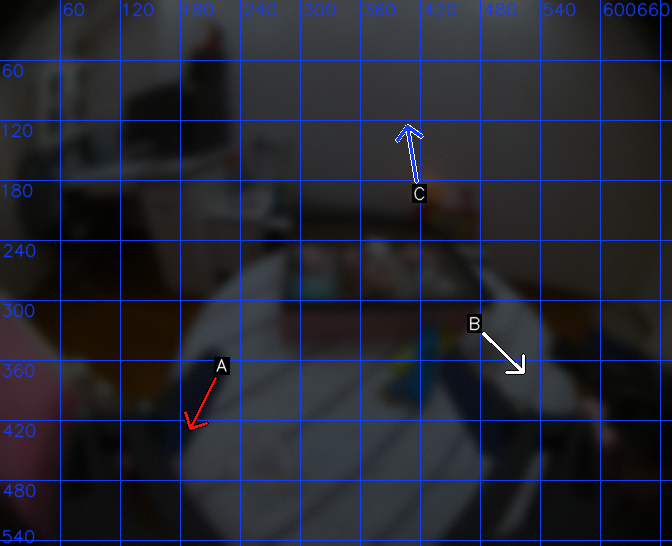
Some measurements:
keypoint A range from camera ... 2.7 in.
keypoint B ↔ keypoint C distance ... 53.0 in.
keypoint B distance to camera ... 10.3 in.
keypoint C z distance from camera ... 47.2 in.
